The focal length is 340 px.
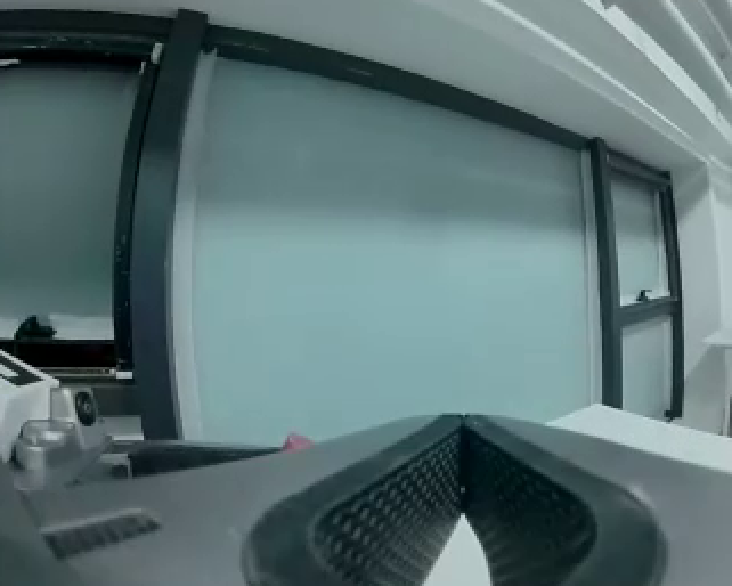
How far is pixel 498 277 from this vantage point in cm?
115.7

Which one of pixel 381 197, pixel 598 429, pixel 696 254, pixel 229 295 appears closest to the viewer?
pixel 598 429

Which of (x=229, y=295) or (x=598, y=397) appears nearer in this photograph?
(x=229, y=295)

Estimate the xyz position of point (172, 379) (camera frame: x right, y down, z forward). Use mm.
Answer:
(-421, 189, 737)

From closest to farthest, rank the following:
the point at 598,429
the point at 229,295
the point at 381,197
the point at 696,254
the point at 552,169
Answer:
the point at 598,429, the point at 229,295, the point at 381,197, the point at 552,169, the point at 696,254

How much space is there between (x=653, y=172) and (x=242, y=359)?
2175 millimetres

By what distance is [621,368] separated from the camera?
1295 millimetres

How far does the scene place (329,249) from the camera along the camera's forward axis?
95.8cm

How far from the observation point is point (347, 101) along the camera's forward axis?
0.943 metres

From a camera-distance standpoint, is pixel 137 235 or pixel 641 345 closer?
pixel 137 235

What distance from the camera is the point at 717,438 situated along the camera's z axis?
44.0 cm

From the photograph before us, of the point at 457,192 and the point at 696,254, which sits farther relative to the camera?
the point at 696,254

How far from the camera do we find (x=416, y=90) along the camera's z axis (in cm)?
95.6

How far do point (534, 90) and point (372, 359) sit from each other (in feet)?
3.333

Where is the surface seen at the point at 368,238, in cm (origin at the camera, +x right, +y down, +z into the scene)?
(0.4, -15.6, 99.4)

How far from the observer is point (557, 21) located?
775 millimetres

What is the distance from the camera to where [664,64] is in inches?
35.06

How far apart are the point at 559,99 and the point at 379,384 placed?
113.5 centimetres

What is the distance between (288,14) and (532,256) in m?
1.124

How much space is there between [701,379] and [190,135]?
2716mm

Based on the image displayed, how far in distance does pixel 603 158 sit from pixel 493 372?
1.081 m

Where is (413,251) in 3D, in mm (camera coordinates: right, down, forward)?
(144, -125, 1044)

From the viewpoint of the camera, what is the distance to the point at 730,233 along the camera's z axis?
159.7 cm
